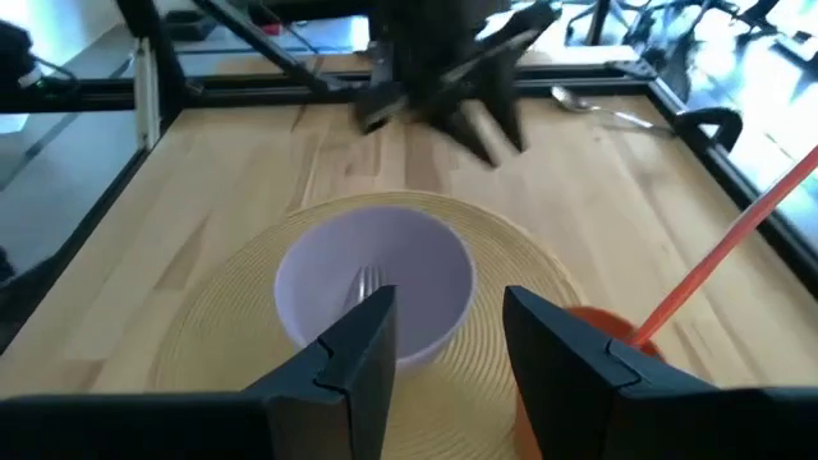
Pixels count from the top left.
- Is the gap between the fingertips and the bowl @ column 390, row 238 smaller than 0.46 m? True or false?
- true
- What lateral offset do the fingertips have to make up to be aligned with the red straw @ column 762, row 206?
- right by 0.149 m
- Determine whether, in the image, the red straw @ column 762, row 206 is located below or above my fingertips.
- above
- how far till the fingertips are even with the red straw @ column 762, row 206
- approximately 0.086 m
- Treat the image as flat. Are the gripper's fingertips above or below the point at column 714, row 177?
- below
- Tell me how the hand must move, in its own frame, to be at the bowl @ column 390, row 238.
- left by 0.034 m, down by 0.078 m and forward by 0.242 m
